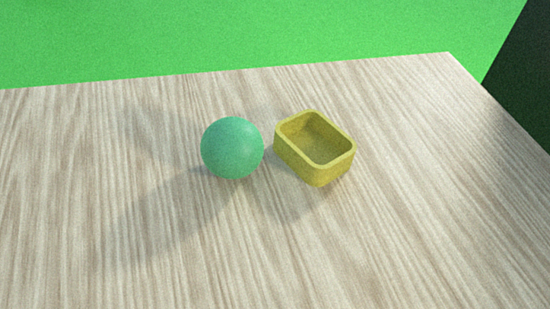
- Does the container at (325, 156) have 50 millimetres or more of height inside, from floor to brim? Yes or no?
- no
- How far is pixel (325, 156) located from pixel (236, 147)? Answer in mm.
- approx. 138 millimetres
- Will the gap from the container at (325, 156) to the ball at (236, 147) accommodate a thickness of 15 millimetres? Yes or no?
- yes
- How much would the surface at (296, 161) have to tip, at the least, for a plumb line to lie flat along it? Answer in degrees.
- approx. 0°
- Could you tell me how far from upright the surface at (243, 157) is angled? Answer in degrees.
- approx. 26°
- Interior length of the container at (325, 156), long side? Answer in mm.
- approx. 84 millimetres
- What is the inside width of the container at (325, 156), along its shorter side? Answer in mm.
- approx. 65 millimetres
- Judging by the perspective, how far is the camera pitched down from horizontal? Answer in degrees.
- approx. 47°
